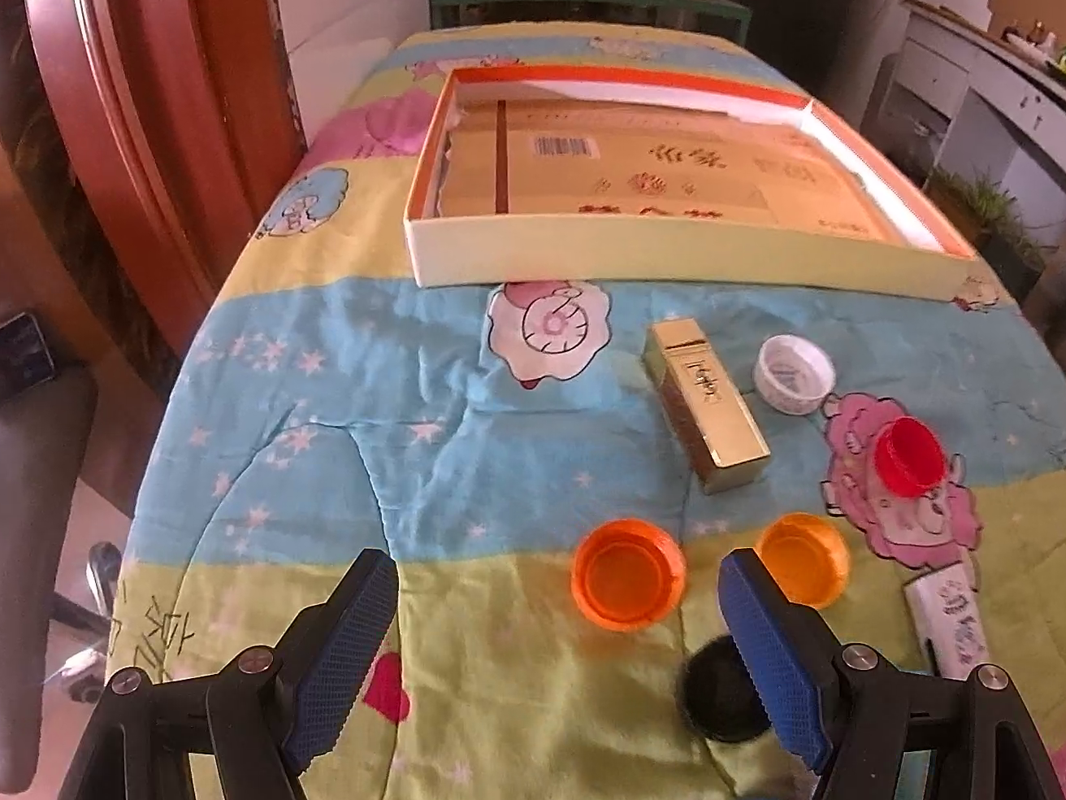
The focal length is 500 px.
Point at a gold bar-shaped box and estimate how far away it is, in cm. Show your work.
Position in the image: (706, 406)
Endpoints: (668, 419), (735, 385)
Size in pixels = √((735 - 668)² + (419 - 385)²) = 75 px
Physical size ≈ 2.5 cm
Depth = focal length × physical size / size in pixels = 500 × 2.5 / 75 = 16.7 cm
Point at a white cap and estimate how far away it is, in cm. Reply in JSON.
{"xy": [793, 375], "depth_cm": 17.8}
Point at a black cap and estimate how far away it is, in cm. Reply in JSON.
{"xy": [718, 690], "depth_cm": 11.3}
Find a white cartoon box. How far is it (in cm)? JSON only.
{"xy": [951, 625], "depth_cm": 11.6}
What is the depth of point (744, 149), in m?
0.291
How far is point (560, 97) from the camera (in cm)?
32.8
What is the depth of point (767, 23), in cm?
156.7
